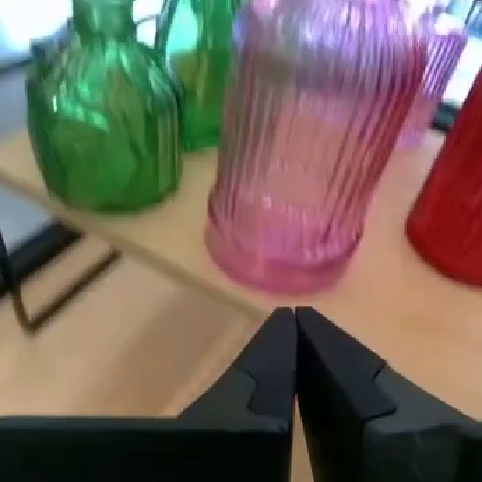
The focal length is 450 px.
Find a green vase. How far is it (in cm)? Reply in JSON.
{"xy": [102, 92], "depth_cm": 16.6}
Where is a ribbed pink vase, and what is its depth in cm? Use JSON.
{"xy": [330, 45], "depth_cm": 12.8}
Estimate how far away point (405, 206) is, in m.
0.229
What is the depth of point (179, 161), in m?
0.206
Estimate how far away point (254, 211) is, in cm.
16.4
